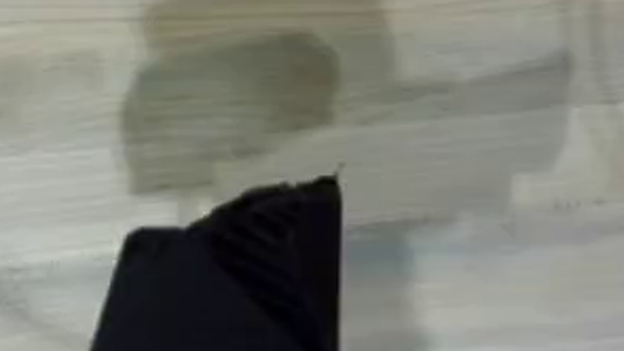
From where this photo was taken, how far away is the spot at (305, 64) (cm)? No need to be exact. 32cm.
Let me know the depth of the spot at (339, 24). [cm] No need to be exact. 32cm.
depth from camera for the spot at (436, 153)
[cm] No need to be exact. 34cm.
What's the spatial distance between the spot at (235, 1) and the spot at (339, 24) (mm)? 43mm.
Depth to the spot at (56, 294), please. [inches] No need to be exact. 13in.
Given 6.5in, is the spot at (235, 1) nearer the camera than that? No.
